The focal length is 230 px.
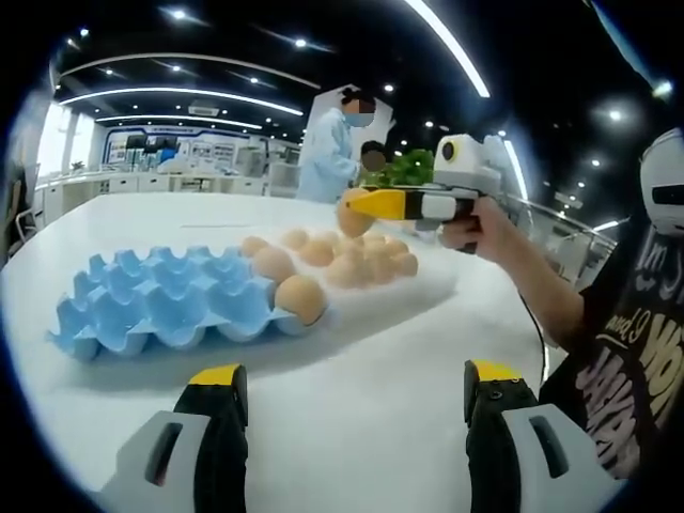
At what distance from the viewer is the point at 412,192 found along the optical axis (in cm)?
19.5

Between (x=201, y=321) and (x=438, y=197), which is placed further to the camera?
(x=438, y=197)

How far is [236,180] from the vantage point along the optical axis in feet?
7.803

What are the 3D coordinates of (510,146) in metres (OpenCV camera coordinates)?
(2.938, -2.113, 3.002)

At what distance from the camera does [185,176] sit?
2018 millimetres

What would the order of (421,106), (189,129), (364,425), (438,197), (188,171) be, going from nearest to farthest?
(364,425)
(438,197)
(188,171)
(421,106)
(189,129)

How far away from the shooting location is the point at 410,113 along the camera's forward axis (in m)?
3.494

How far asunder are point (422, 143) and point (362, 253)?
4502 millimetres

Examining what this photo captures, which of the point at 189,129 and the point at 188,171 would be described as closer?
the point at 188,171

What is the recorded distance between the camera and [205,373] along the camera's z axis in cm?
8.2

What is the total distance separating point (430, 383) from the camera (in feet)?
0.486

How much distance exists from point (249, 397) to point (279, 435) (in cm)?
3.1

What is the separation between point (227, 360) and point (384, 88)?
425.8cm

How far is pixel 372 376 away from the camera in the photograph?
5.83 inches

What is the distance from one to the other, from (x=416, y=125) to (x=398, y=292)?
4.644m

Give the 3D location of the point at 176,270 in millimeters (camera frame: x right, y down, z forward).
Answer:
(-157, 8, 160)

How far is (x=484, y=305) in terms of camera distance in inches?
12.61

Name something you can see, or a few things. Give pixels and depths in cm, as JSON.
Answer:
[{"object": "brown egg", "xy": [353, 221], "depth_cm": 21.3}, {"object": "broad white desk", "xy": [353, 363], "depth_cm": 15.7}, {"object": "flat white tray", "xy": [419, 285], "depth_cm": 28.0}, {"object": "blue moulded egg tray", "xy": [160, 309], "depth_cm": 11.0}]
